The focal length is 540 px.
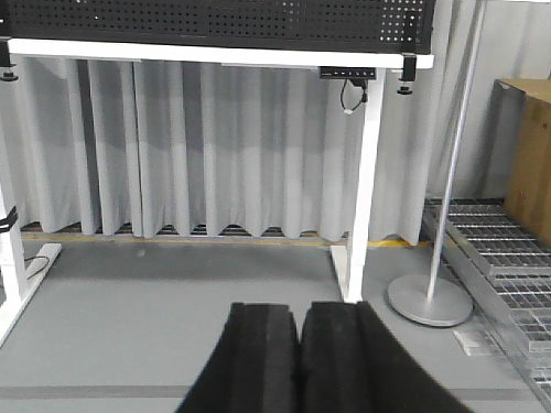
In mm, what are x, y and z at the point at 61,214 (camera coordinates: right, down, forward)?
(-817, 29, 2133)

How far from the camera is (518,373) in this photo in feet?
4.941

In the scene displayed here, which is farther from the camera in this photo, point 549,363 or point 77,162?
point 77,162

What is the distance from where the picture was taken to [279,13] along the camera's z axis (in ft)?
3.852

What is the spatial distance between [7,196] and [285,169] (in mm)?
931

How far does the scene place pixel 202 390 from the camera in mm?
92

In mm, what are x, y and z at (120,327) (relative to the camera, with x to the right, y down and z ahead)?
(-457, 359, 1651)

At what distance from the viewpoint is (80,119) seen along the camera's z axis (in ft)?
6.374

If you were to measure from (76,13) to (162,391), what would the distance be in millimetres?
915

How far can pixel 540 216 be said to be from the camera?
5.925 feet

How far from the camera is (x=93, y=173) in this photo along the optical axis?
2043 millimetres

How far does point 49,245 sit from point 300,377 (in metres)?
2.142

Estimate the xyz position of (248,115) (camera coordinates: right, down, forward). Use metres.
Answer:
(-0.098, -0.329, 1.961)

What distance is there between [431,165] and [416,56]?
3.472 ft

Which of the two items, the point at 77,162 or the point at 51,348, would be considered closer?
the point at 51,348

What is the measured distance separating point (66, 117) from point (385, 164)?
1172mm

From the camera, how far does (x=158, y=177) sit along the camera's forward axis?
6.775ft

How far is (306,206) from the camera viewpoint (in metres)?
2.153

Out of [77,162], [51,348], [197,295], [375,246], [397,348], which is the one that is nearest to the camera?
[397,348]

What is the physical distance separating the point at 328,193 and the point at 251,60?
978mm

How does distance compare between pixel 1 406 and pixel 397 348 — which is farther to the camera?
pixel 1 406

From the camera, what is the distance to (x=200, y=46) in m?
1.193

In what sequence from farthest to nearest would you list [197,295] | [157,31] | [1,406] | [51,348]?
[197,295]
[51,348]
[1,406]
[157,31]
